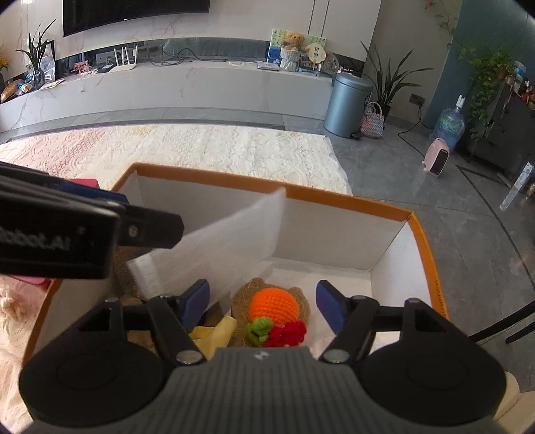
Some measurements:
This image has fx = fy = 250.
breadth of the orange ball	3.8 cm.
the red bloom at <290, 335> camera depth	17.3 cm.
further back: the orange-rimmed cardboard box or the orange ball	The orange-rimmed cardboard box.
